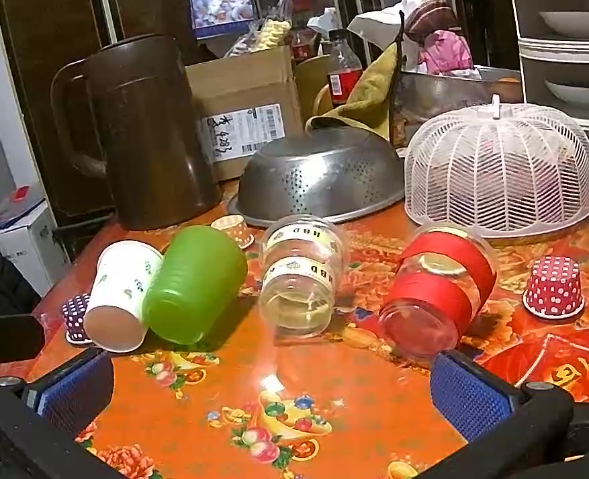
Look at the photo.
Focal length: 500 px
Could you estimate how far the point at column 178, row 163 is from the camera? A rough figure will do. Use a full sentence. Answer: From where the picture was taken, the point at column 178, row 163 is about 25 inches away.
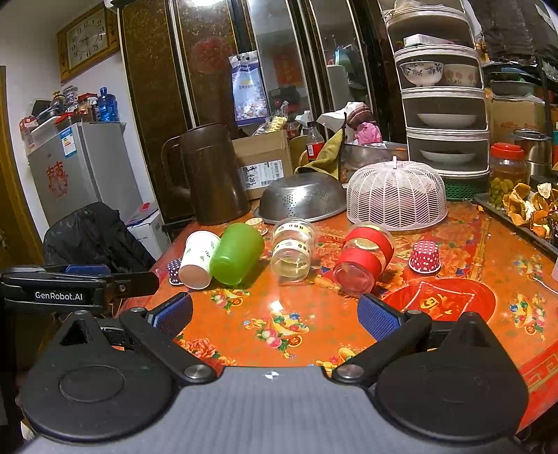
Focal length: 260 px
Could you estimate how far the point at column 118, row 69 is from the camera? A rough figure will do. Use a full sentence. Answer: From where the picture was taken, the point at column 118, row 69 is about 53 inches away.
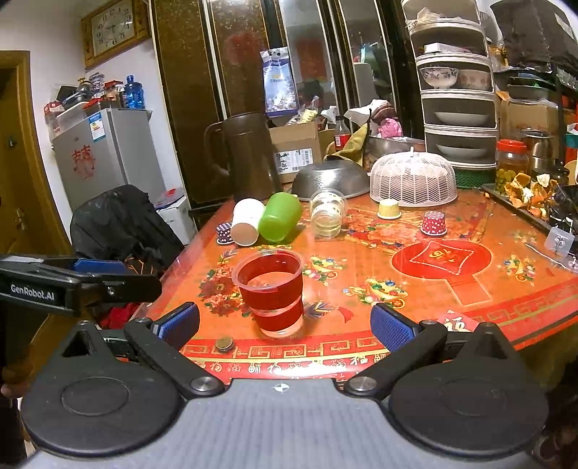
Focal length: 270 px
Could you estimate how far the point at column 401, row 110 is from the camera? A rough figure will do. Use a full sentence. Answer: From where the picture was taken, the point at column 401, row 110 is about 46 inches away.
